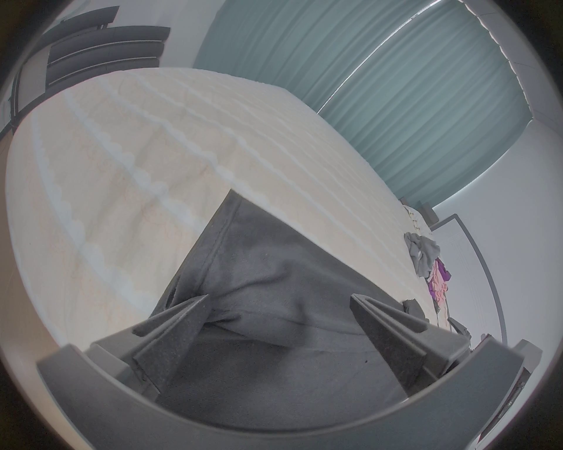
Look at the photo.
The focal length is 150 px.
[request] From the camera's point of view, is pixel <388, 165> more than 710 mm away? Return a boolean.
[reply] True
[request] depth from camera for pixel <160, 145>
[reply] 136 mm
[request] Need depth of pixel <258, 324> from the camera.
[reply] 108 mm
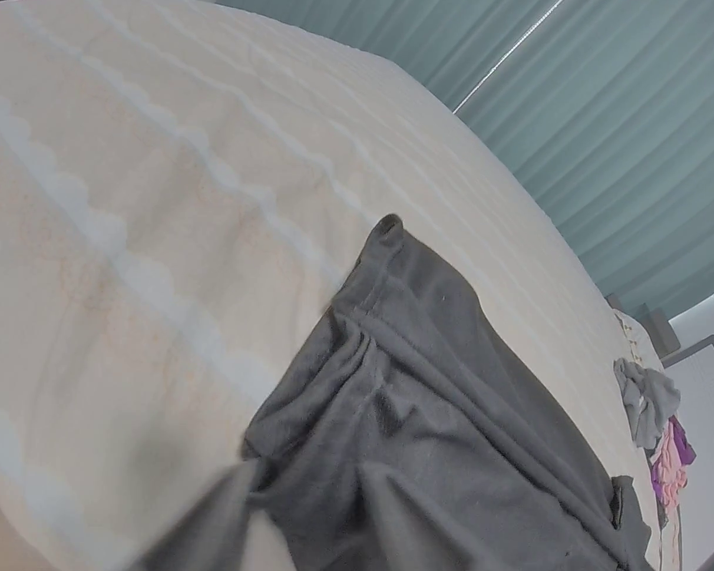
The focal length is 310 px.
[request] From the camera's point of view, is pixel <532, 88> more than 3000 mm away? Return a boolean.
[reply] False
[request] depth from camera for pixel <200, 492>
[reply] 71 mm
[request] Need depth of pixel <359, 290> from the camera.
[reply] 159 mm
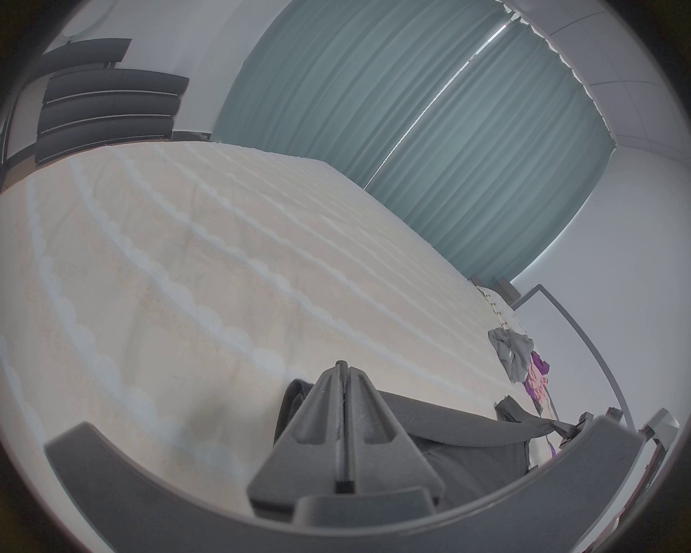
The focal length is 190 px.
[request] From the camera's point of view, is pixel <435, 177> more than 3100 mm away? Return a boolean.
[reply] False
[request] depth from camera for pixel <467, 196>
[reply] 1301 mm
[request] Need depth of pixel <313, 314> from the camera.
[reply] 195 mm
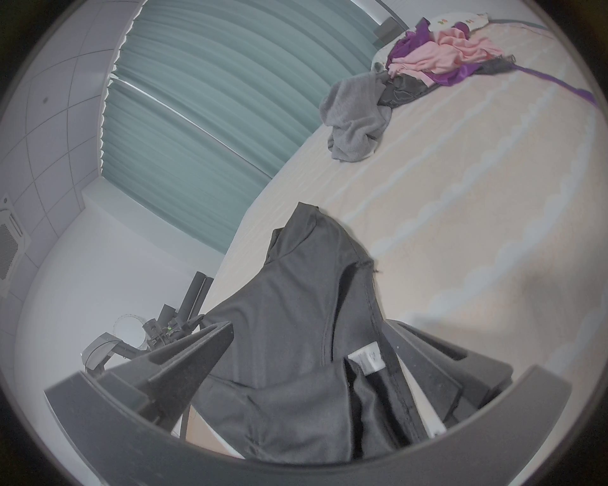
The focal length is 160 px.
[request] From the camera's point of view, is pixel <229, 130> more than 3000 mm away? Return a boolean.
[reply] False
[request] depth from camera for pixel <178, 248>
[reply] 2035 mm
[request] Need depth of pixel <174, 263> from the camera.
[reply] 1949 mm
